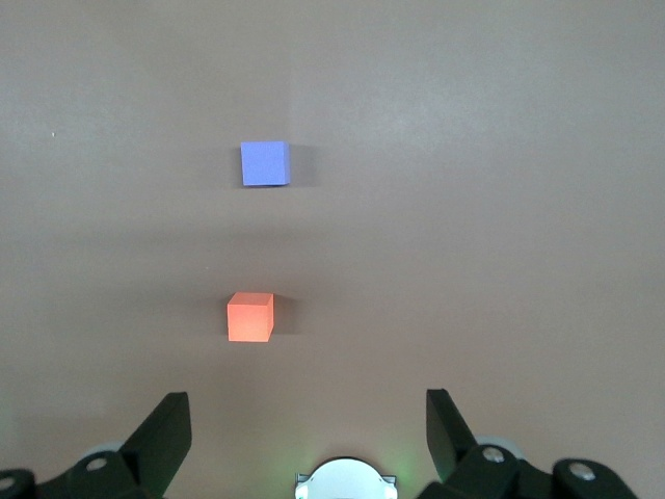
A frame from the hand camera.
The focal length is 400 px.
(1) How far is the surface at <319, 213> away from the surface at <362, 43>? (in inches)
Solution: 10.1 inches
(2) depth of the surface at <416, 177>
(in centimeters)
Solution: 62.2 centimeters
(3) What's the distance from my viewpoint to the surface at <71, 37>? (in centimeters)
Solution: 58.8 centimeters
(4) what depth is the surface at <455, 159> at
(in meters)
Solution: 0.615 meters
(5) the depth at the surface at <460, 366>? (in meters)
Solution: 0.690 meters
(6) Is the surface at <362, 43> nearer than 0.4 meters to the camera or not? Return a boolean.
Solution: false
